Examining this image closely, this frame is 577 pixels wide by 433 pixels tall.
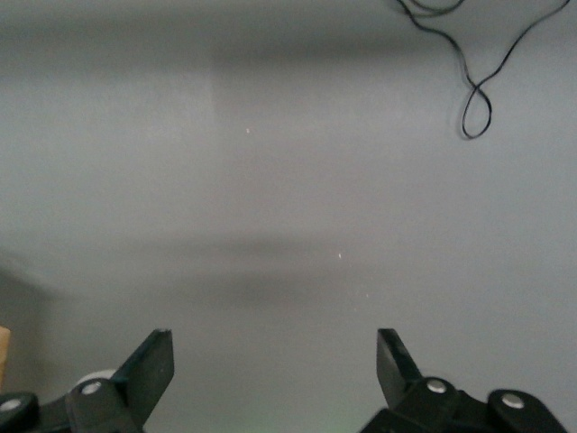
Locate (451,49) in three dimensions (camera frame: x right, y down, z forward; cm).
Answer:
(23.4, -24.6, 50.4)

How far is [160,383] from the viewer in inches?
5.50

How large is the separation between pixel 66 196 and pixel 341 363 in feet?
1.93

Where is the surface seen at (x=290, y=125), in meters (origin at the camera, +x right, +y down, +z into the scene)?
(0.000, -0.147, 0.558)

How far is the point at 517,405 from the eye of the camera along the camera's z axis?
93 millimetres

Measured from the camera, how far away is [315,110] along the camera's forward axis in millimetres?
548

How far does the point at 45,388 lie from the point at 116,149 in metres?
0.55

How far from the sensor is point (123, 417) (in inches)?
3.49

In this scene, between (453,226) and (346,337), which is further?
(346,337)

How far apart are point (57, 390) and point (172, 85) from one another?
0.68m

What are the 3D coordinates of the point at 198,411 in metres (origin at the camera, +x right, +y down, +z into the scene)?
(-0.185, 0.389, 0.694)

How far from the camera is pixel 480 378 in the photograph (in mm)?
600

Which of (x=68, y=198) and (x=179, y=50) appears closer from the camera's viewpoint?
(x=179, y=50)

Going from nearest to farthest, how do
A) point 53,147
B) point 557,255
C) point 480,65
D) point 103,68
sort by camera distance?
1. point 480,65
2. point 557,255
3. point 103,68
4. point 53,147

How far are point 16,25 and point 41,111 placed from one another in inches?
5.50

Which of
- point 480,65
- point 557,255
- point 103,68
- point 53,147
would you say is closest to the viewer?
point 480,65

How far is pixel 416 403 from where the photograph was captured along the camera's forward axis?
9.8cm

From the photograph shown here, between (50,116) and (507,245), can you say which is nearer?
(507,245)

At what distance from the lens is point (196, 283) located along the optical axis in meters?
0.64

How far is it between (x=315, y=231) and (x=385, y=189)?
13.1 cm

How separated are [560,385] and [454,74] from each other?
21.39 inches

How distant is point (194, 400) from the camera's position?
691mm

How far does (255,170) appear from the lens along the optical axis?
1.903 feet
